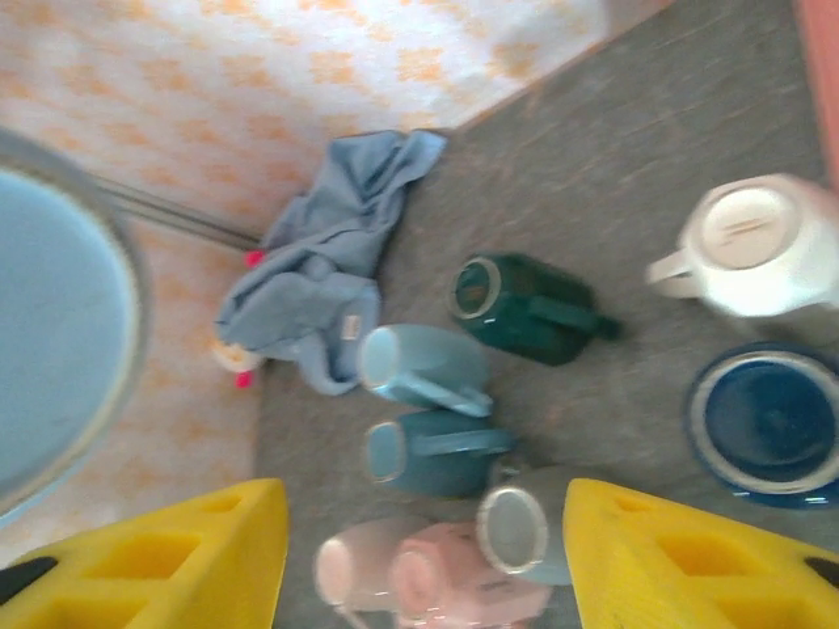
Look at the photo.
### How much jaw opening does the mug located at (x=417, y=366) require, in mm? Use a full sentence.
Width-wise, the mug located at (x=417, y=366) comes in at 73 millimetres.

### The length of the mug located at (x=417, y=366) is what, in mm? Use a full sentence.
Measured along its longest side, the mug located at (x=417, y=366) is about 127 millimetres.

